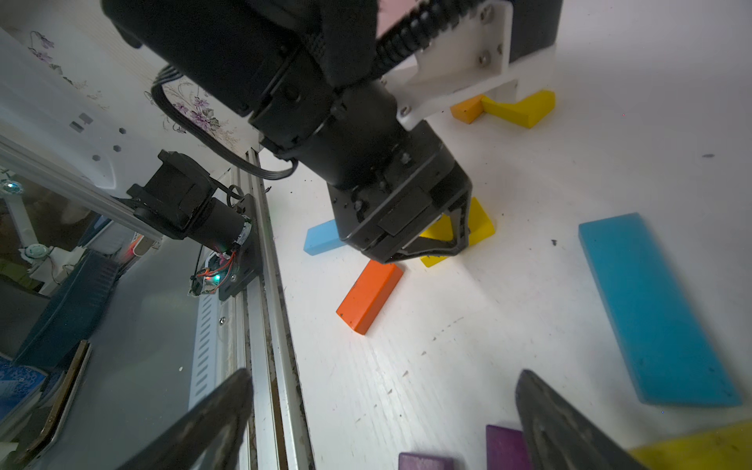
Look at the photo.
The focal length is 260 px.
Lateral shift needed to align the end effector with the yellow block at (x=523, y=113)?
right by 12.7 cm
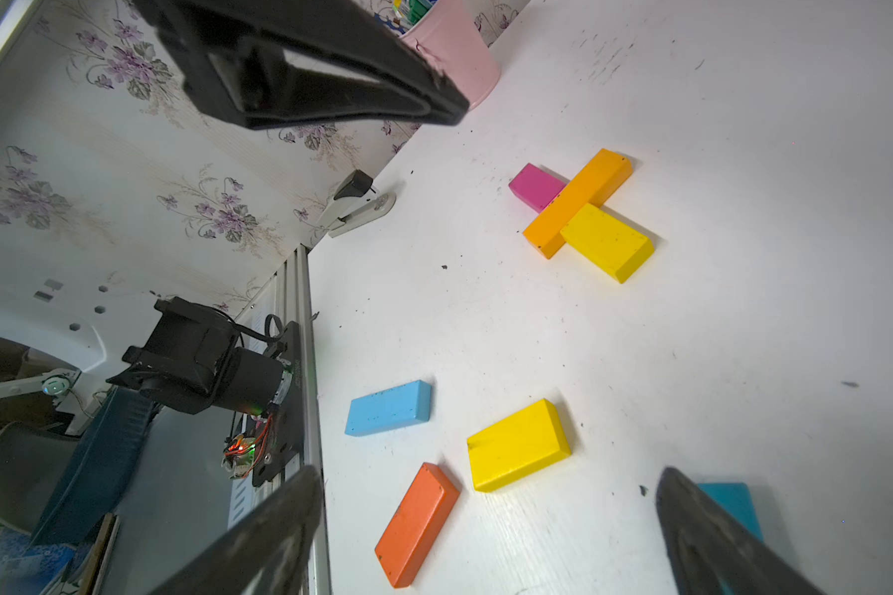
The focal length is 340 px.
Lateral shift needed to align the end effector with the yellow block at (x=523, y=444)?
right by 2.4 cm
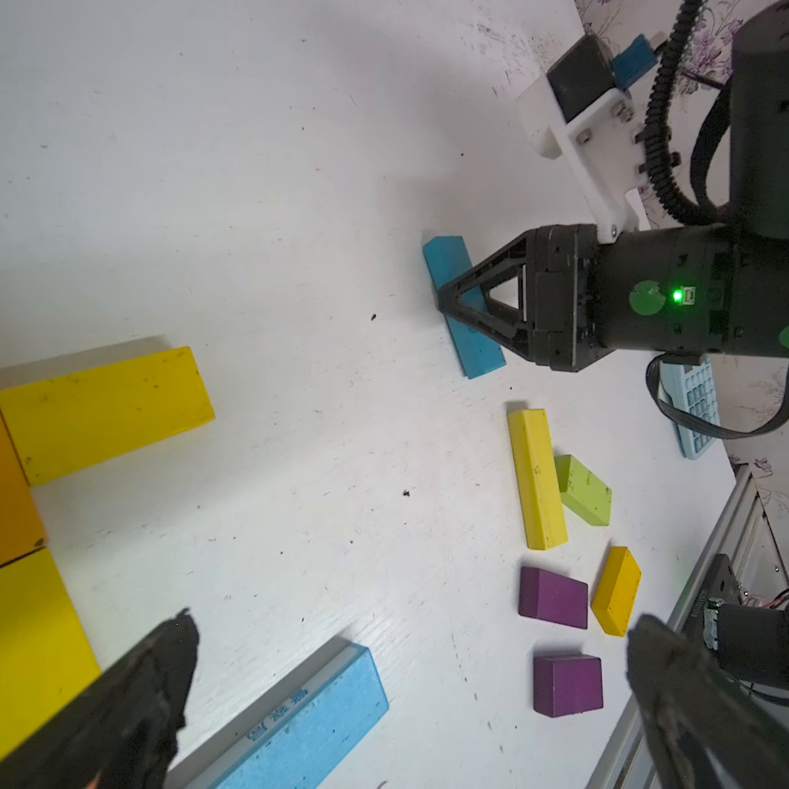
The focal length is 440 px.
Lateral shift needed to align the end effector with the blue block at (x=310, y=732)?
left by 4.0 cm
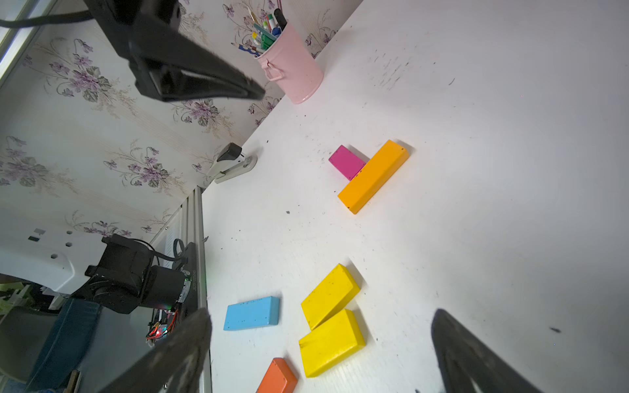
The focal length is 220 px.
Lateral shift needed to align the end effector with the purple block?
right by 3.6 cm
